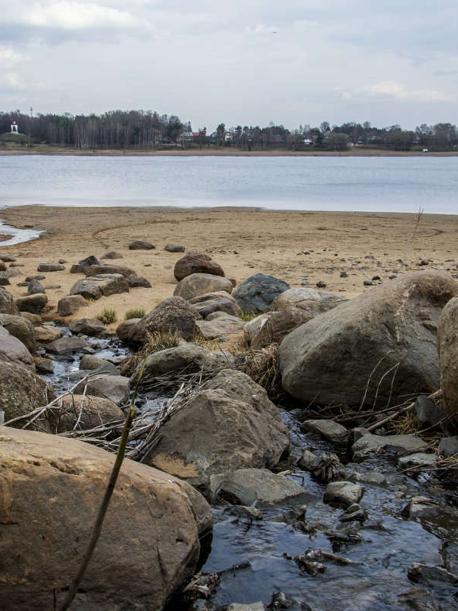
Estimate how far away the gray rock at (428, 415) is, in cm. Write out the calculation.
Edge pixels: (424, 395), (424, 429)
Physical span ≈ 31.1 cm
Apparent span = 429 - 395 = 34 px
Focal length ≈ 630 px
Depth = focal length * physical span / apparent span = 630 * 31.1 / 34 = 576.3 cm
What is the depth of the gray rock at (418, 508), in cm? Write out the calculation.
Edge pixels: (402, 512), (437, 505)
Physical span ≈ 25.5 cm
Apparent span = sqrt((437 - 402)^2 + (512 - 505)^2) = 36 px
Depth = focal length * physical span / apparent span = 630 * 25.5 / 36 = 446.2 cm
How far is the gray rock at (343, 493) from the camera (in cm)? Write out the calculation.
Edge pixels: (323, 494), (363, 494)
Physical span ≈ 29.5 cm
Apparent span = 363 - 323 = 40 px
Depth = focal length * physical span / apparent span = 630 * 29.5 / 40 = 464.6 cm
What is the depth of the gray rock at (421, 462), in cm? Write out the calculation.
Edge pixels: (397, 461), (440, 459)
Physical span ≈ 35.1 cm
Apparent span = sqrt((440 - 397)^2 + (461 - 459)^2) = 43 px
Depth = focal length * physical span / apparent span = 630 * 35.1 / 43 = 514.3 cm
